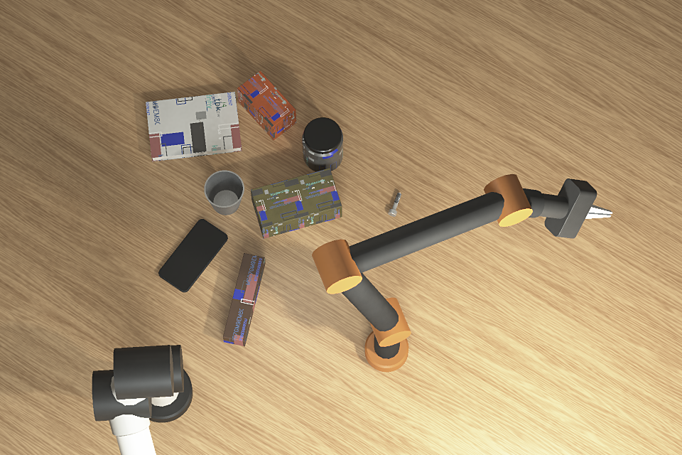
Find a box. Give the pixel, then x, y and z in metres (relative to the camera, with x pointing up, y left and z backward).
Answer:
[244,299], at (-0.153, 0.206, -4.594)

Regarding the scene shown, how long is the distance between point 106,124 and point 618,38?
116.2 centimetres

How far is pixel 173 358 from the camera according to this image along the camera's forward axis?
4.358 m

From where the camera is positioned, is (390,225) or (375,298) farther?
(390,225)

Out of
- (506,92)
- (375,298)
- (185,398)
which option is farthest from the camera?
(506,92)

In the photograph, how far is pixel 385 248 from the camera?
3.998 metres

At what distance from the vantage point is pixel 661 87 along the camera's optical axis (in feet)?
15.785

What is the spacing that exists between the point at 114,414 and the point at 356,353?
0.680 metres

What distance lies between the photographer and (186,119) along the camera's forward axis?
15.627ft

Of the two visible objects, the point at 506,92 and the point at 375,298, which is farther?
the point at 506,92

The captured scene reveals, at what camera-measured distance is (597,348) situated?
4.592 metres

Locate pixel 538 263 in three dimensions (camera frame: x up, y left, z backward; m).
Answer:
(-0.077, -0.425, -4.662)

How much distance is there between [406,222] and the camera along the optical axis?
4.697 meters

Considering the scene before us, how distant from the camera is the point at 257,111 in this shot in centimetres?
471.4

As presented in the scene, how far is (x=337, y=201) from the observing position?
4.644 metres

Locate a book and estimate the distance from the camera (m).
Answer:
[193, 126], 4.756 m

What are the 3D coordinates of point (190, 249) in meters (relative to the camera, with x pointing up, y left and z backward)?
(-0.048, 0.324, -4.665)

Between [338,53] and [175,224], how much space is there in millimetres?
542

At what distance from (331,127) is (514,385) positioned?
2.222ft
